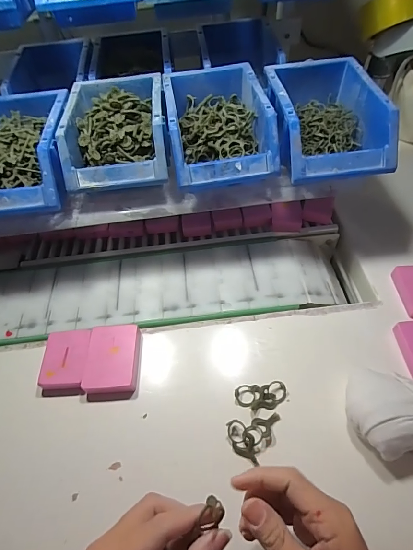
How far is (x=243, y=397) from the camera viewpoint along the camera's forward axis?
1.201ft

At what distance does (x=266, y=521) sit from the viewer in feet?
0.756

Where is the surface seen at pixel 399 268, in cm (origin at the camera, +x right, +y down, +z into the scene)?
(25.8, -0.8, 43.7)

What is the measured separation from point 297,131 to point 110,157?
222 mm

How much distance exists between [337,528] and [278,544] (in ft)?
0.134

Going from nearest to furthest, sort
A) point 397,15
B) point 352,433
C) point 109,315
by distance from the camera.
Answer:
point 352,433
point 109,315
point 397,15

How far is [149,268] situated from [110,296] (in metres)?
0.069

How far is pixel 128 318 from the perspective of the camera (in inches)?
16.90

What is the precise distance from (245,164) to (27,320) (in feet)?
1.136

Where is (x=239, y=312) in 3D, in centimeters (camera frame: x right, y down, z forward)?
(4.3, 4.9, 43.0)

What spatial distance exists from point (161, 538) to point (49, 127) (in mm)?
414

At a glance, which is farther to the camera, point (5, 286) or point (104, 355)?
point (5, 286)

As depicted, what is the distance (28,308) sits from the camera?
1.467ft

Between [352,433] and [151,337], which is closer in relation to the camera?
[352,433]

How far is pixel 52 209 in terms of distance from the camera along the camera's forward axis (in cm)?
37.7

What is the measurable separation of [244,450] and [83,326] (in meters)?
0.246

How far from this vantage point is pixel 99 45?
52.5 cm

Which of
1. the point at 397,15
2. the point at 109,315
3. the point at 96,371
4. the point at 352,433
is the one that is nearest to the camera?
the point at 352,433

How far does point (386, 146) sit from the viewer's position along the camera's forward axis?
37.5 cm

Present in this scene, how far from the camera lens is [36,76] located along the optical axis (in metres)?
0.560

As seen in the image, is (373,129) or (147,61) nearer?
(373,129)

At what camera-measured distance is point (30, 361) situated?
0.425 metres

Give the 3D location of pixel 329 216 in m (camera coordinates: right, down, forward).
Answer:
(0.192, -0.091, 0.513)
